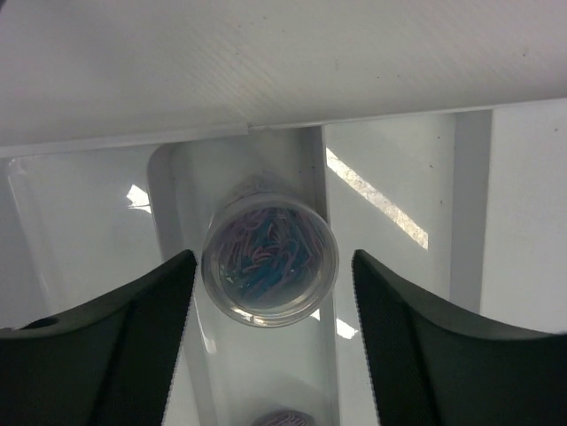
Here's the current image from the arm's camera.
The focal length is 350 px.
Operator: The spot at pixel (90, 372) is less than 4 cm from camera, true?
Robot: no
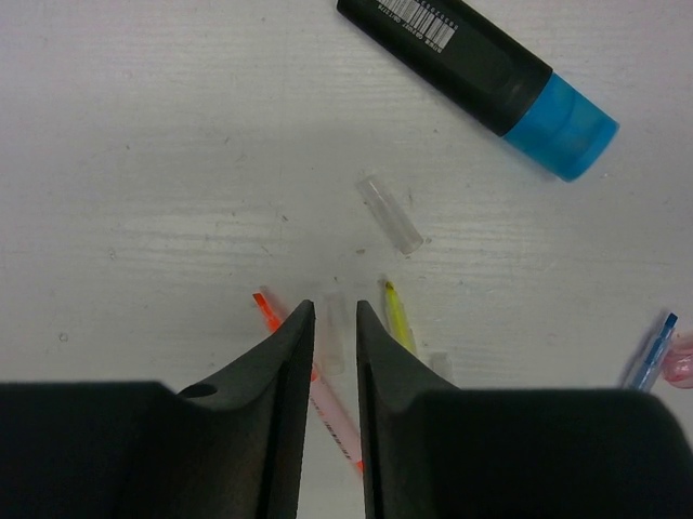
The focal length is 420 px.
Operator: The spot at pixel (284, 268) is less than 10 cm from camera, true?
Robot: no
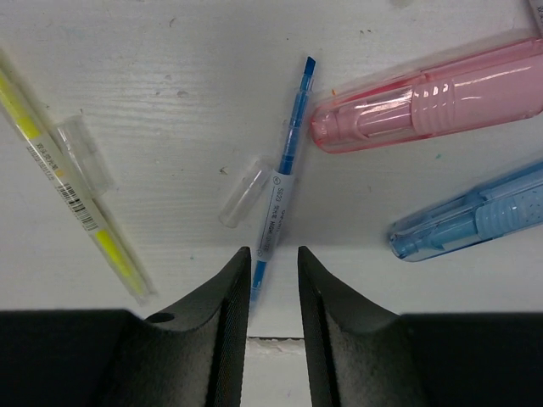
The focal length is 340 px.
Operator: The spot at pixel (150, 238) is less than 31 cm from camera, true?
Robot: yes
